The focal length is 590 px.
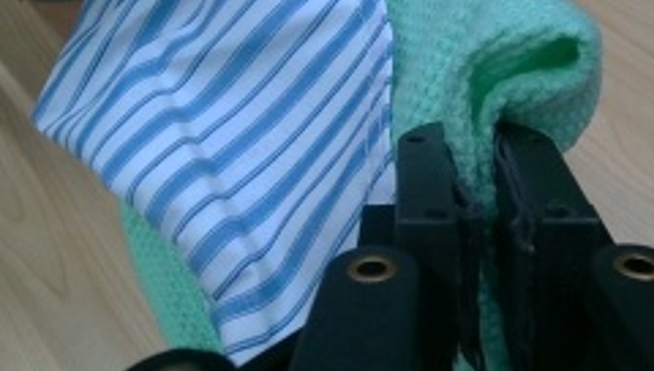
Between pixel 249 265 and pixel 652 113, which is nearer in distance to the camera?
pixel 249 265

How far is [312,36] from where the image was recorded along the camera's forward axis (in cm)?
13.3

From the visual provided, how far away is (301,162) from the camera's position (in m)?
0.124

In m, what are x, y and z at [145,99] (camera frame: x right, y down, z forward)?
(-0.040, -0.020, 0.141)

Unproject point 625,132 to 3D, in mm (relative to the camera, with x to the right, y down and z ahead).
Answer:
(144, -25, 267)

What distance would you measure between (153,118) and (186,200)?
2.5 centimetres

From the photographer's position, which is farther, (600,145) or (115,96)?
(600,145)

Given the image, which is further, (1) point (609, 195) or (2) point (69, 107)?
(1) point (609, 195)

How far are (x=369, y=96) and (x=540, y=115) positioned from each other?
0.038 metres

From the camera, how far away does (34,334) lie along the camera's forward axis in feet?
0.869

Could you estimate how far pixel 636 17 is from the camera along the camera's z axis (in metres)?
0.302

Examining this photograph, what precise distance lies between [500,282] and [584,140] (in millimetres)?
209

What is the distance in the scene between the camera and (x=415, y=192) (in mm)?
81

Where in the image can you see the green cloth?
(500, 36)

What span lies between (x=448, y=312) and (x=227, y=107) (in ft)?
0.261

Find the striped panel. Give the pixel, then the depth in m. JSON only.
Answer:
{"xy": [224, 91], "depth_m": 0.139}

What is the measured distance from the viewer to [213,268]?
117 millimetres

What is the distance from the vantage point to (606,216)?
246mm

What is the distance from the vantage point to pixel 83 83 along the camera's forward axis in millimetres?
151
